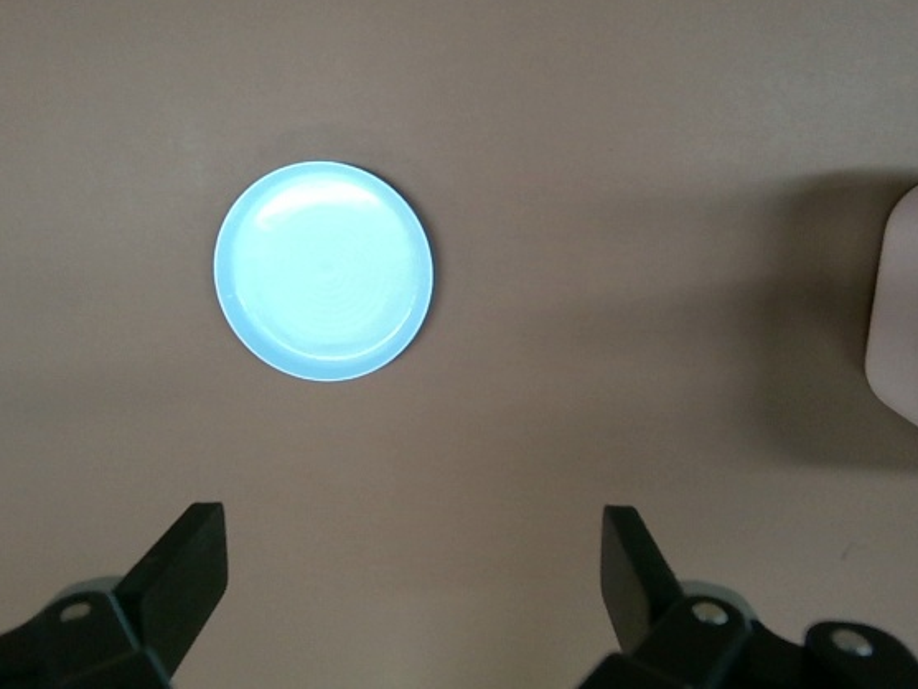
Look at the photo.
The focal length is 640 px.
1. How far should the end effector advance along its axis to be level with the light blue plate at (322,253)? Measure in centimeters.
38.6cm
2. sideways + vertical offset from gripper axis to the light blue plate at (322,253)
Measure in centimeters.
Left by 10.2cm and up by 6.9cm
